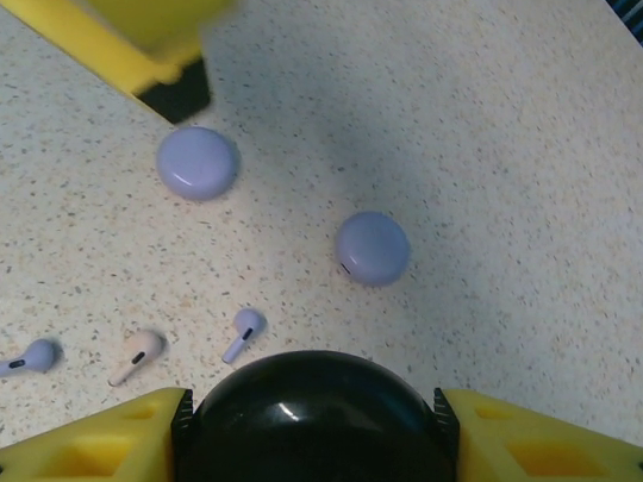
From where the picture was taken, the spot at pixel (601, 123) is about 44cm away.
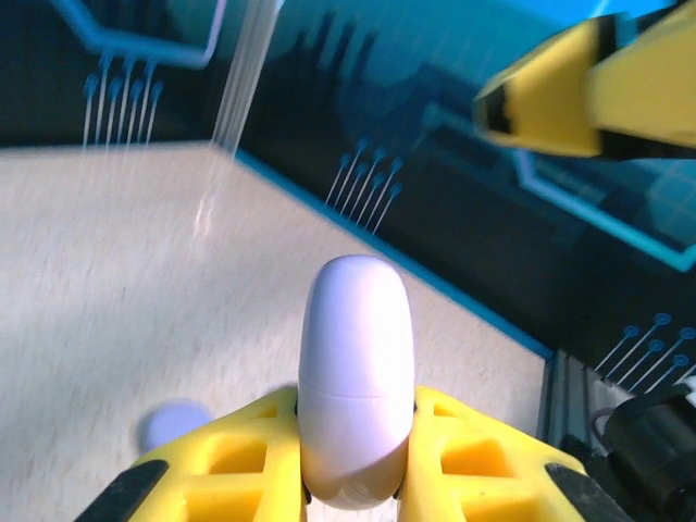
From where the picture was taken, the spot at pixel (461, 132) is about 67cm away.
